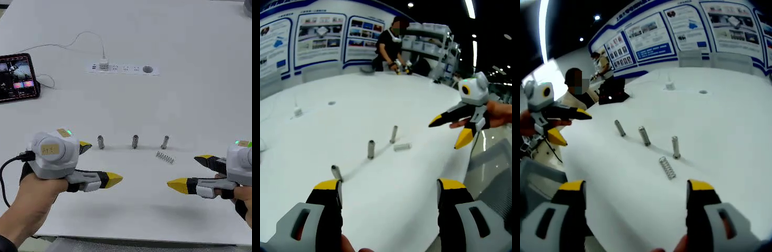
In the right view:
Relative to the point at 650,204, the loose spring at 666,168 is further back by 2 inches.
From the lens, the point at 615,216 is about 6 inches away.
Measured from the camera, the point at 604,72 is 85 inches away.
